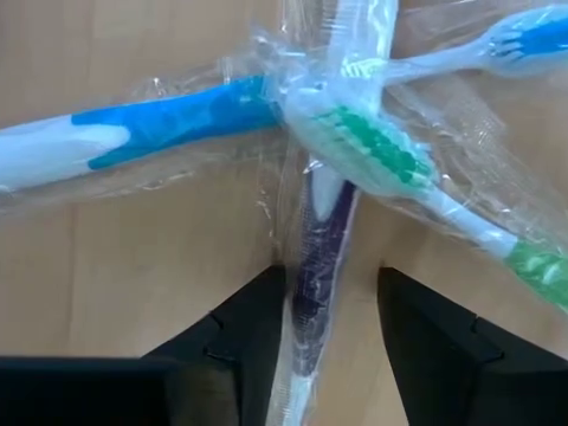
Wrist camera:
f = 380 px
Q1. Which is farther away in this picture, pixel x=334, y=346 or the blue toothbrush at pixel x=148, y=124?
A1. pixel x=334, y=346

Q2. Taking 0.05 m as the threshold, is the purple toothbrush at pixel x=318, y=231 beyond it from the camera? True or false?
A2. true

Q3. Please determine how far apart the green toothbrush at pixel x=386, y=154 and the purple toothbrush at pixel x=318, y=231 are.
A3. 0.025 m

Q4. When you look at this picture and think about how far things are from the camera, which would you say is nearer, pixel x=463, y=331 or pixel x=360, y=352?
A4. pixel x=463, y=331

